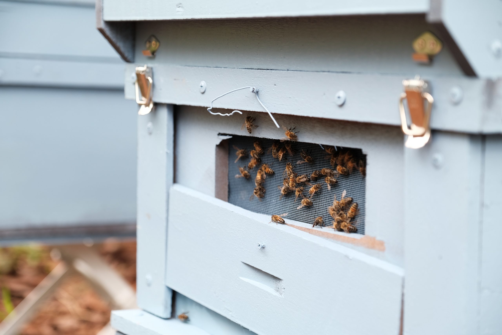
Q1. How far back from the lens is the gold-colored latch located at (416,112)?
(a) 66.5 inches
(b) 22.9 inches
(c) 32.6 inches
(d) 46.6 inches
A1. (b)

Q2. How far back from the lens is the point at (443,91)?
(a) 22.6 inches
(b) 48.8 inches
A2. (a)

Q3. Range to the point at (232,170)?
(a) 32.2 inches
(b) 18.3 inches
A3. (a)

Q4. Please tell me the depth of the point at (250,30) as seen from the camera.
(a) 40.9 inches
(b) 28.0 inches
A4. (b)

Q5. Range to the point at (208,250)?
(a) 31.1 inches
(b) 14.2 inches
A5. (a)

